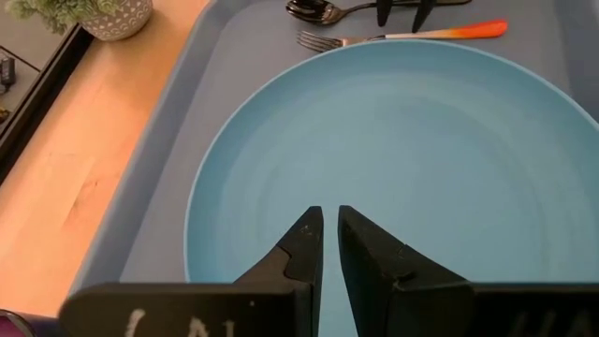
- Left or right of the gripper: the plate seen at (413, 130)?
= right
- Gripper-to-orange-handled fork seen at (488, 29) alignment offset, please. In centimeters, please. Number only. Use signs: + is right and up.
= [14.0, 8.1]
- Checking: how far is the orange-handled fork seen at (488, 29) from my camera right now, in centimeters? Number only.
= 24.3
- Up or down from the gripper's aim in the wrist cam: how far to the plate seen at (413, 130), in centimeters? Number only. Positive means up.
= 0.8
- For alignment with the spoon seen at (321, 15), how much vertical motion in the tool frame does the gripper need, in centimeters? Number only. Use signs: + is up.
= 9.9
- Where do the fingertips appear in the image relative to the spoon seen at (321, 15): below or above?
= below
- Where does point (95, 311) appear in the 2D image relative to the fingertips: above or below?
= below
